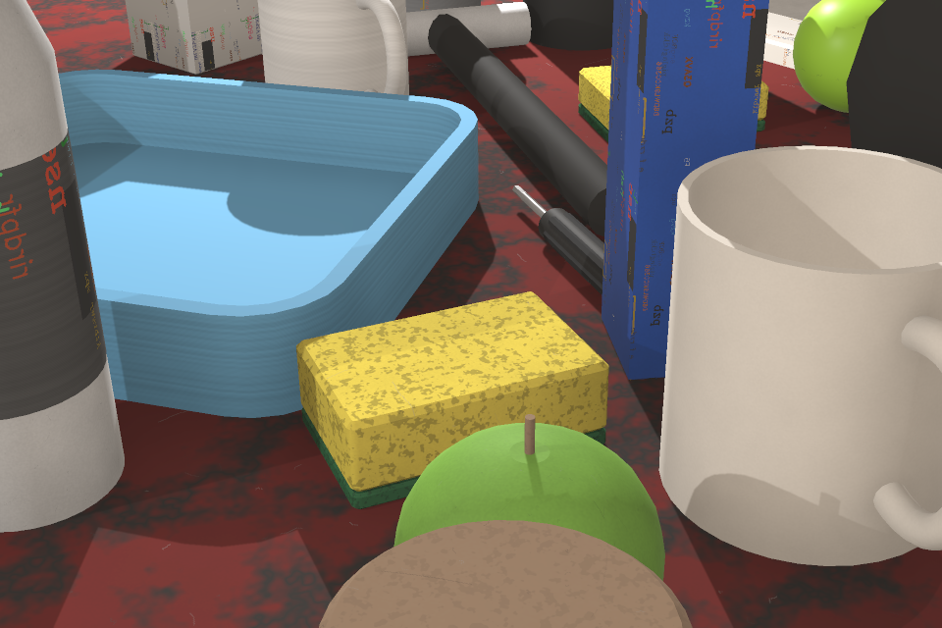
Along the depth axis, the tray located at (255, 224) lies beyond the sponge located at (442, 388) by 18 centimeters.
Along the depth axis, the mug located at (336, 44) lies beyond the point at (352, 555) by 27 centimeters.
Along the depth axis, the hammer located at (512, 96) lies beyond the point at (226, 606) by 30 centimeters.
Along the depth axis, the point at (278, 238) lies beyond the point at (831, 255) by 15 centimeters.
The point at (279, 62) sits 67 centimeters from the camera.
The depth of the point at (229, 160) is 65 centimeters.
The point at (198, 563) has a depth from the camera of 38 centimeters.
